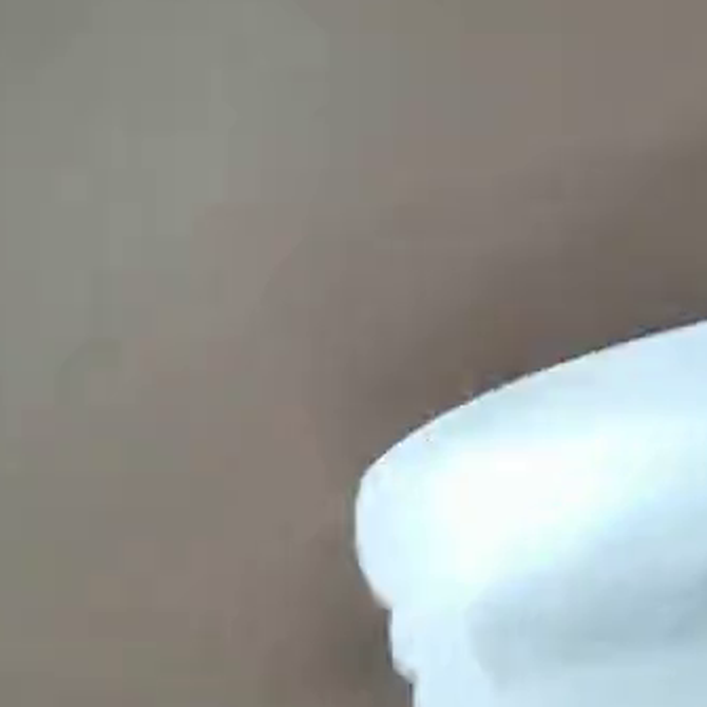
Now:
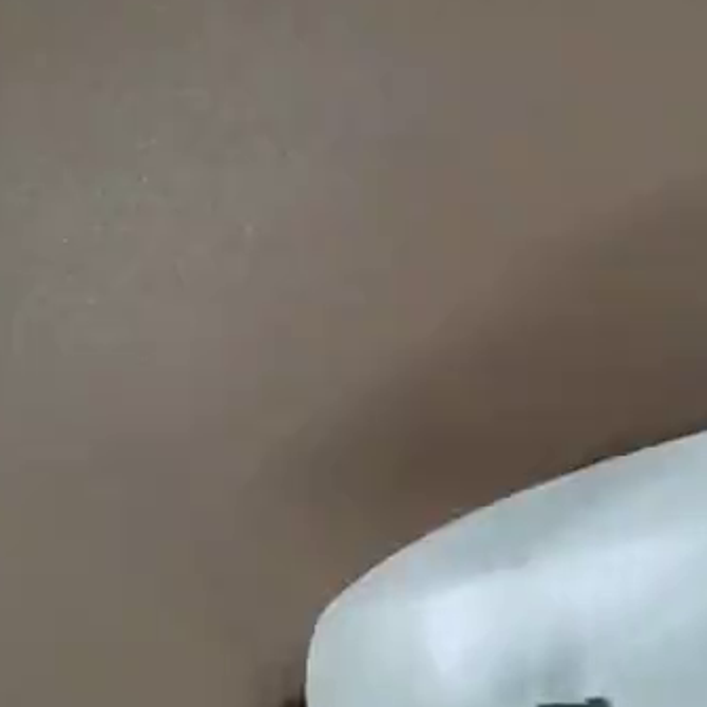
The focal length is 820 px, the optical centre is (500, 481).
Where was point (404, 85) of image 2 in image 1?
[427, 66]
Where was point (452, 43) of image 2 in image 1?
[464, 31]
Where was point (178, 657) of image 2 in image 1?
[258, 515]
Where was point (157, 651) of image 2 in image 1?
[242, 511]
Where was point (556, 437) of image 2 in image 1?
[546, 344]
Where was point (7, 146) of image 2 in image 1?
[120, 118]
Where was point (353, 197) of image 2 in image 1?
[388, 156]
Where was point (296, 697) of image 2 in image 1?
[348, 546]
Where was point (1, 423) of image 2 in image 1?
[120, 335]
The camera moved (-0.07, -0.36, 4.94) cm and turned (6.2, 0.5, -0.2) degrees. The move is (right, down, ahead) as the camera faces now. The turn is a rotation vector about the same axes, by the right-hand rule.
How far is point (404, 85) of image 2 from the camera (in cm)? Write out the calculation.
Match in image 1: (427, 66)
Lens distortion: small
Corrected for the turn = (427, 66) rotated by (-6.2, -0.5, 0.2) degrees = (425, 172)
Parallax in y = 172 - 85 = 87 px
Pixels from centre = 172 - 481 = -309 px
Depth = (focal length * move down - pixels from centre * move ahead) / parallax = (820 * (-0.36) - (-309) * 4.94) / 87 = (-295.2 - (-1526.46)) / 87 = 1231.26 / 87 = 14.2 cm
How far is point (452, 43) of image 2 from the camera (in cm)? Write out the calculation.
Match in image 1: (464, 31)
Lens distortion: small
Corrected for the turn = (464, 31) rotated by (-6.2, -0.5, 0.2) degrees = (460, 140)
Parallax in y = 140 - 43 = 97 px
Pixels from centre = 140 - 481 = -341 px
Depth = (focal length * move down - pixels from centre * move ahead) / parallax = (820 * (-0.36) - (-341) * 4.94) / 97 = (-295.2 - (-1684.54)) / 97 = 1389.34 / 97 = 14.3 cm
